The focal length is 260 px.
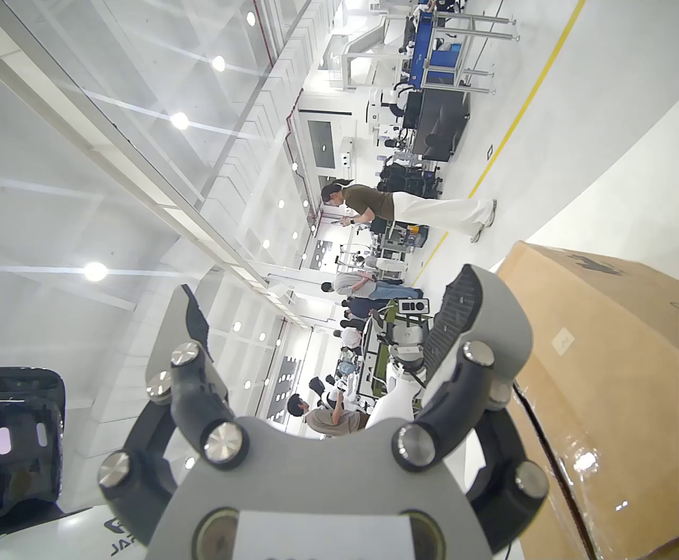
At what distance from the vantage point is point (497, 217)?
2102 millimetres

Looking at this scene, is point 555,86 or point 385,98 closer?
point 555,86

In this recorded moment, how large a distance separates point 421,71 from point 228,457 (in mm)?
3715

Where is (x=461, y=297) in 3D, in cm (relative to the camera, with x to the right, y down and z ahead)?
(4.9, 1.0, 9.0)

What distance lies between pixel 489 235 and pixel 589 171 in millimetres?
1083

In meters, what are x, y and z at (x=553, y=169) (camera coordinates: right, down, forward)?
(1.404, -0.625, 1.445)

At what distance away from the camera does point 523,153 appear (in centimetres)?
181.0

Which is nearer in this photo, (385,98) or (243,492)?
(243,492)

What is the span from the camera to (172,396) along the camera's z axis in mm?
71

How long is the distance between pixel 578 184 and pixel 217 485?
73.31 inches

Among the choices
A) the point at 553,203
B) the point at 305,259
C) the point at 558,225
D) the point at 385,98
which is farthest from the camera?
the point at 305,259

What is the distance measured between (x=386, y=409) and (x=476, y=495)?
1.693 ft

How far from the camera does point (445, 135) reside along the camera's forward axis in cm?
368.9

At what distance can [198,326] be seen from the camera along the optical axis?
0.101 meters

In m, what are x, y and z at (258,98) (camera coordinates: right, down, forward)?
(-1.076, -2.763, 3.998)

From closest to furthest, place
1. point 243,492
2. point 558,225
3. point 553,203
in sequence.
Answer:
point 243,492 < point 558,225 < point 553,203

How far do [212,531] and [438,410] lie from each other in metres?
0.054

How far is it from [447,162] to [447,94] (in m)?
1.068

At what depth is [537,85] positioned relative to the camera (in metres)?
1.709

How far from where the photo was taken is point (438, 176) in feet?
14.760

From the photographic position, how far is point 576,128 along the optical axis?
126.4cm

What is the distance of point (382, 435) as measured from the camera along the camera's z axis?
0.197 ft

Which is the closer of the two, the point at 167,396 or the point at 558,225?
the point at 167,396
